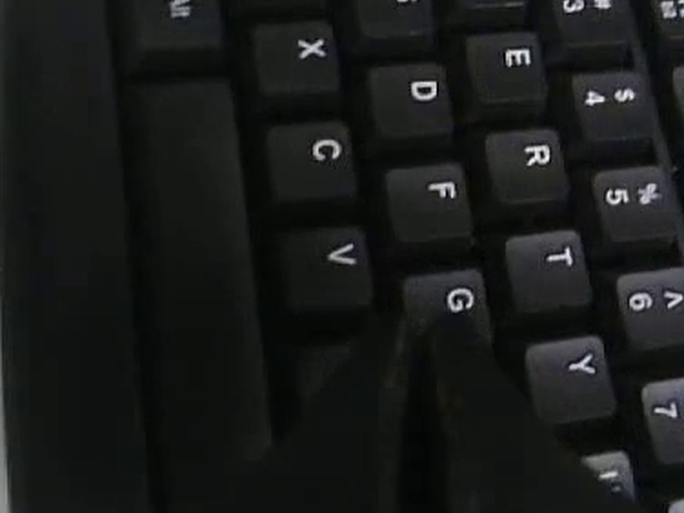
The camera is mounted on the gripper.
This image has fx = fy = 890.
What's the left-right, up-down, front-back correction to get the jaws on the keyboard @ 364,48? [cm] Round it. 1 to the left, 4 up, 6 forward
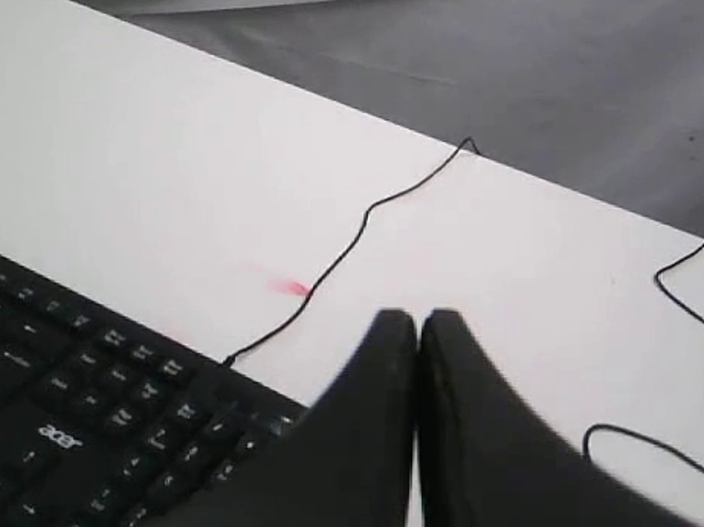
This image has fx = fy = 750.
What's the left-right, up-down, front-back correction to get the jaws on the keyboard @ 71,422? [cm] Round it. 16 to the left, 16 down, 20 forward
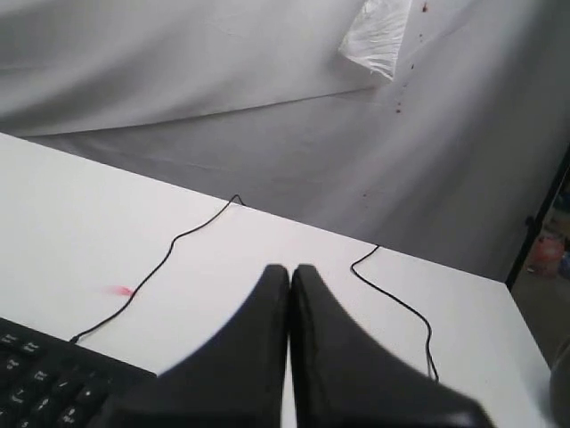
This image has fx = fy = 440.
What's the left-right, up-down, front-back correction to get the jaws on the keyboard @ 58,383? [cm] Round it. 16 to the left, 16 down, 15 forward
